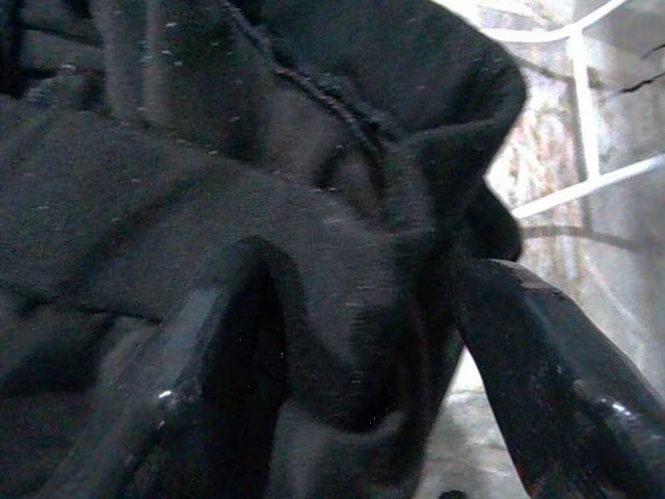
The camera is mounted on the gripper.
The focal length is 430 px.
Seen from the camera, point x=558, y=240 lies further off than point x=23, y=274 by about 0.786 m.
Straight-line distance, point x=608, y=154 to point x=558, y=240: 0.272 m.
From where the picture was taken, point x=484, y=468 is about 0.741 m away.
Looking through the camera, point x=608, y=154 is about 0.968 m away.
Point x=624, y=130 has a depth from the camera of 0.998 m.
The distance from the camera to point x=114, y=231 is 0.102 m.
